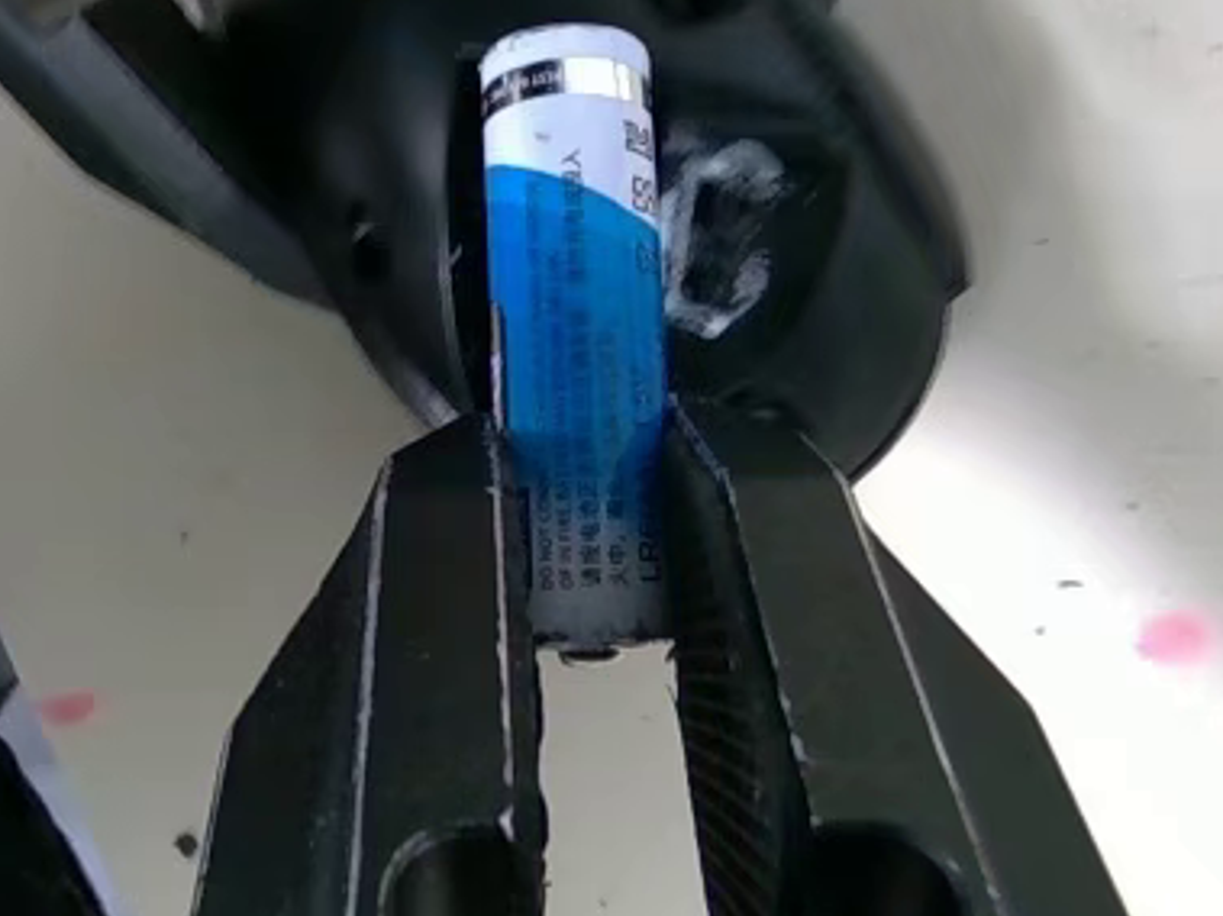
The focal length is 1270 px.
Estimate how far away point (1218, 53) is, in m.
0.129
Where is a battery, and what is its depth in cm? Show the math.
Location: (572, 240)
Opposite edges: (566, 26), (590, 648)
Apparent size = √((590 − 566)² + (648 − 26)²) = 622 px
Actual size ≈ 5.1 cm
Distance from the camera = focal length × actual size ÷ apparent size = 1270 × 5.1 ÷ 622 = 10.4 cm
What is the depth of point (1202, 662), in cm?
12.4
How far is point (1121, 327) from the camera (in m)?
0.130
